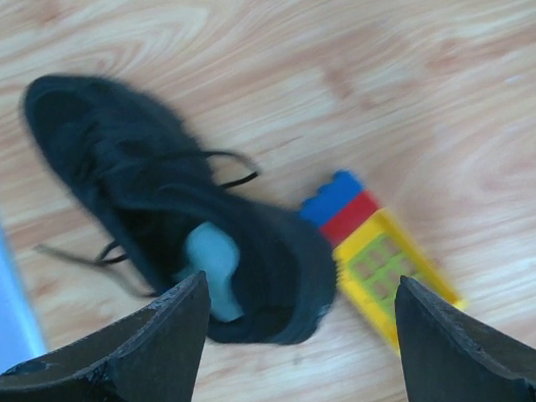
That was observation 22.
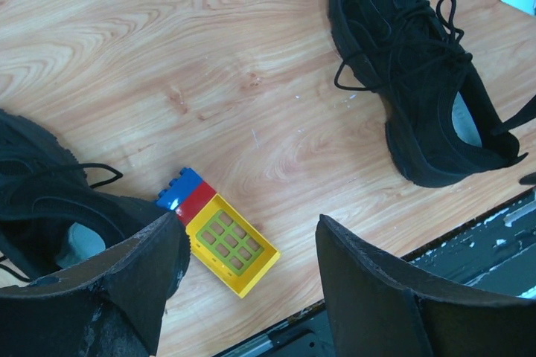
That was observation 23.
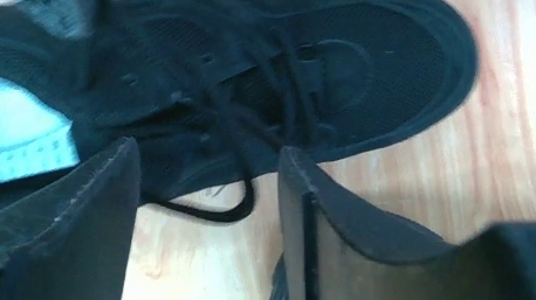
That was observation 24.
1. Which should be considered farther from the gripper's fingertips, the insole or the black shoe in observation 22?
The black shoe
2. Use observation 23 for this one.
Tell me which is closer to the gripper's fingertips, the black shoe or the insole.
The black shoe
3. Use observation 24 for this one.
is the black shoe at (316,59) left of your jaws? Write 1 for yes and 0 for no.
0
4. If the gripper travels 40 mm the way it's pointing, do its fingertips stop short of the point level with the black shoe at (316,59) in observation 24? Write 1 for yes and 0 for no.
1
